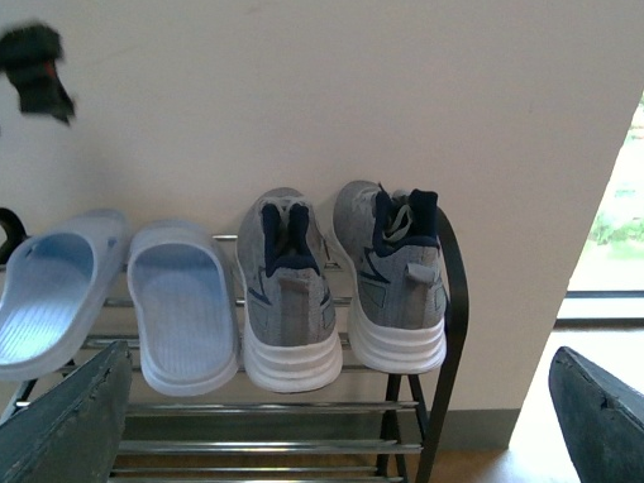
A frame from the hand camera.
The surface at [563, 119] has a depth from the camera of 589 millimetres.
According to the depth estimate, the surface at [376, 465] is 878 millimetres from the camera.
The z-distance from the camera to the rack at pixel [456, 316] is 442 millimetres.
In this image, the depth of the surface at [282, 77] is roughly 547 millimetres.
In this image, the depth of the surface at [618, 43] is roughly 547 millimetres.
